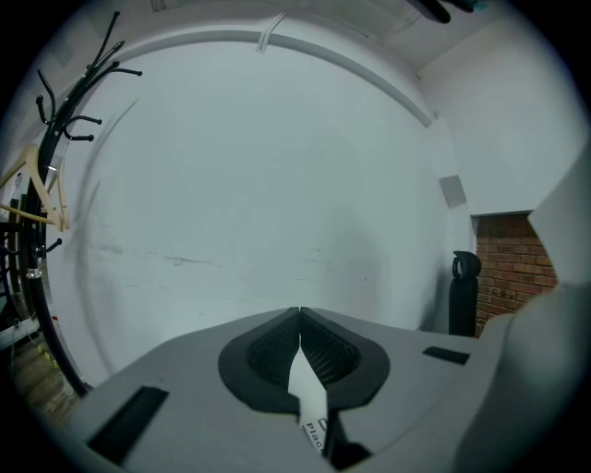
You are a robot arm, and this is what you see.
### Under 0.2 meters from the camera, the bare wall at pixel column 278, row 185? Write 1 for yes and 0 for no.
0

### Of the two, the point at column 243, row 278 and the point at column 370, row 152, which one is farther back? Reply in plain English.
the point at column 370, row 152

### Kindly provide the distance between the point at column 243, row 278 and the bare wall at pixel column 278, row 185. Answer in m. A rough figure will do. Reply in plain English.
They're about 0.27 meters apart.

### Compare the depth of the point at column 372, row 275 and the point at column 270, row 250; which is closer to the camera? Reply in plain English.
The point at column 270, row 250, by the look of it.

### Along the viewing direction, how far away is the point at column 295, row 126 (m)? A rough figure will do. Reply in plain English.
Looks like 0.39 meters.

### I'm checking: the point at column 328, row 206 further than 0.32 meters from the camera? Write 1 for yes and 0 for no.
1

### does the point at column 400, row 230 sit further than 0.29 meters away from the lens
Write 1 for yes and 0 for no.
1

